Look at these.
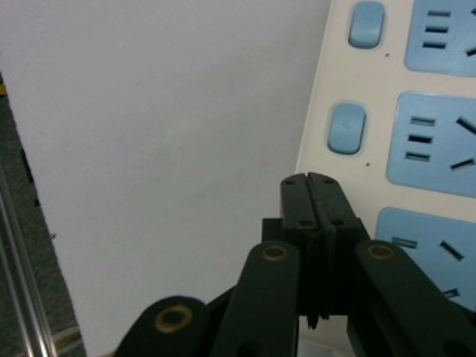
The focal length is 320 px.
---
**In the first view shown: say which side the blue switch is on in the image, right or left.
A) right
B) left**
A) right

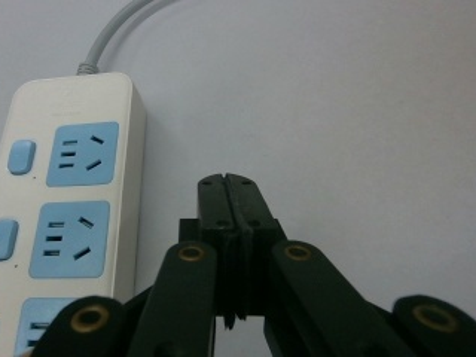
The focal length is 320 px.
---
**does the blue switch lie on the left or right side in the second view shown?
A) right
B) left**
B) left

